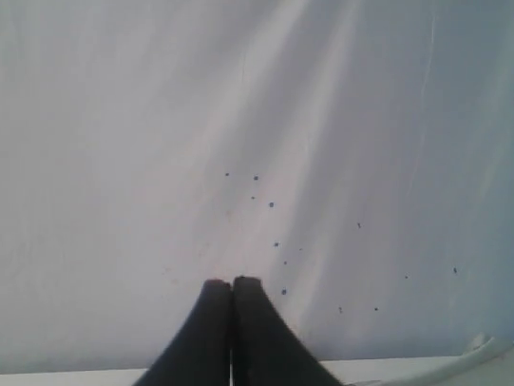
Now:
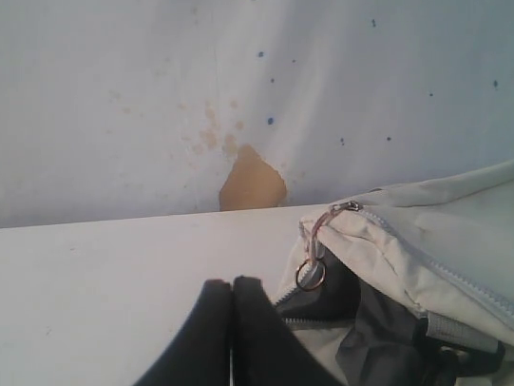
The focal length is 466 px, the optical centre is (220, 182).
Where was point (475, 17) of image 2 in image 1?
[434, 226]
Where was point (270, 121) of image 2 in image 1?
[284, 292]
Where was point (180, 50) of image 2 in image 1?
[218, 241]
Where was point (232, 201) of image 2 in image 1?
hidden
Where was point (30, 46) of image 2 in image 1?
[111, 236]
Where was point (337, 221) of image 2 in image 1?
out of view
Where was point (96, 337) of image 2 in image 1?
out of view
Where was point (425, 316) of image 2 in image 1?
out of view
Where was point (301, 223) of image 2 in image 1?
out of view
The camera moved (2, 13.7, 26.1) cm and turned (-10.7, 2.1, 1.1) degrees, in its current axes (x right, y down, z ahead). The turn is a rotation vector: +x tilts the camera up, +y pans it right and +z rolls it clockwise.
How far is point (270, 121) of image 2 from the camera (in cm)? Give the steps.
In image 1: (284, 292)
Lens distortion: small
Corrected for the turn = (284, 292) rotated by (10.7, -2.1, -1.1) degrees = (266, 202)
Shift in y = 202 − 121 = 81 px
Pixels from centre = 202 − 182 = 20 px
Depth = (focal length × move down − pixels from centre × move ahead) ÷ shift = (466 × 13.7 − 20 × 26.1) ÷ 81 = (6384.2 − 522) ÷ 81 = 5862.2 ÷ 81 = 72.4 cm
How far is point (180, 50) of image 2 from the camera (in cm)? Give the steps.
In image 1: (218, 241)
Lens distortion: small
Corrected for the turn = (218, 241) rotated by (10.7, -2.1, -1.1) degrees = (201, 154)
Shift in y = 154 − 50 = 104 px
Pixels from centre = 154 − 182 = -28 px
Depth = (focal length × move down − pixels from centre × move ahead) ÷ shift = (466 × 13.7 − (-28) × 26.1) ÷ 104 = (6384.2 − (-730.8)) ÷ 104 = 7115 ÷ 104 = 68.4 cm
